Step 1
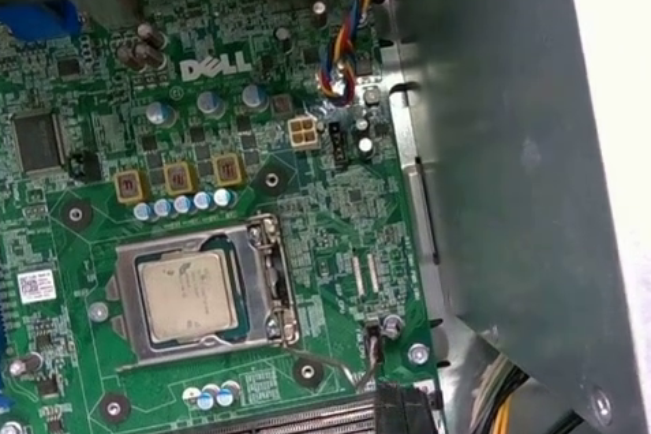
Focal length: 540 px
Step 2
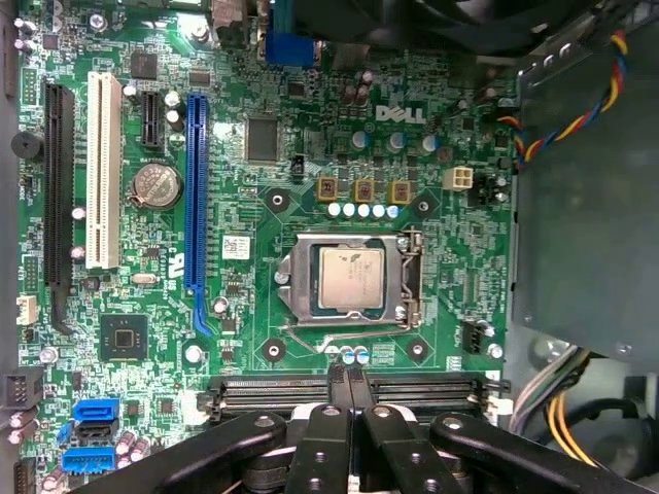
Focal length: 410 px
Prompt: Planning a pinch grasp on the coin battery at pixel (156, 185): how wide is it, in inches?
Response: around 0.9 in

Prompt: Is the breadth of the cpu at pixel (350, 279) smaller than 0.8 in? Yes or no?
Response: no

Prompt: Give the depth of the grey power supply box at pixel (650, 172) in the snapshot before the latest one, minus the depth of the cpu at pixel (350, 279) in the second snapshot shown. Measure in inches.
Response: -5.2 in

